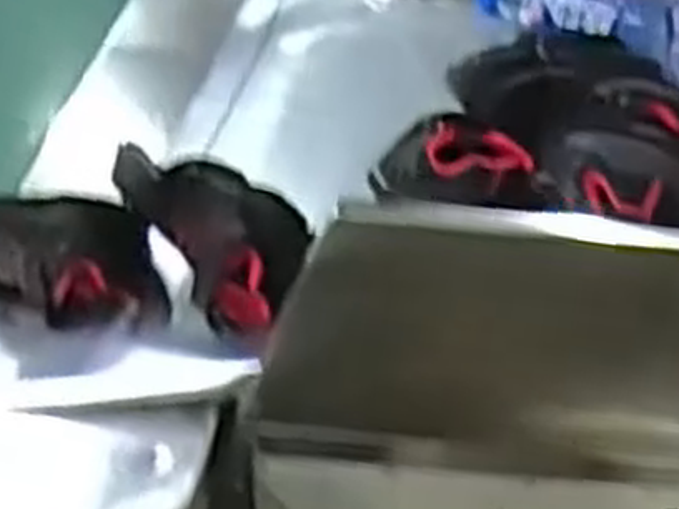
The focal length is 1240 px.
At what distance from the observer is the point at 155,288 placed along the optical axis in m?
1.083

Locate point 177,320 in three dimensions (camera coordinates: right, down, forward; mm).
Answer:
(-129, 54, 1055)

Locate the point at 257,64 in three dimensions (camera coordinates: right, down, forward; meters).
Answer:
(-0.086, -0.207, 1.387)

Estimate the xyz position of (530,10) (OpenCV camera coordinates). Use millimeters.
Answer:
(216, -278, 1398)

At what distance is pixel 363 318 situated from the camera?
3.009ft

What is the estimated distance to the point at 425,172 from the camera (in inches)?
43.08

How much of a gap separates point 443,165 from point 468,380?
21.7 centimetres

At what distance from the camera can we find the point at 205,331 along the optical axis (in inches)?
41.15

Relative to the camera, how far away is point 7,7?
1.697 meters

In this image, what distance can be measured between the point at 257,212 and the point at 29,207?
17.9 cm

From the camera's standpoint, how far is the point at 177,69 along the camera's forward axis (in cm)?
145.9

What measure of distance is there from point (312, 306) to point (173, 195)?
0.162 meters

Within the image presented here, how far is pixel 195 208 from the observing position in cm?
98.4

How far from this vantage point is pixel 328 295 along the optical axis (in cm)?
90.0

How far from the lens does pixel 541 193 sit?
1048 mm
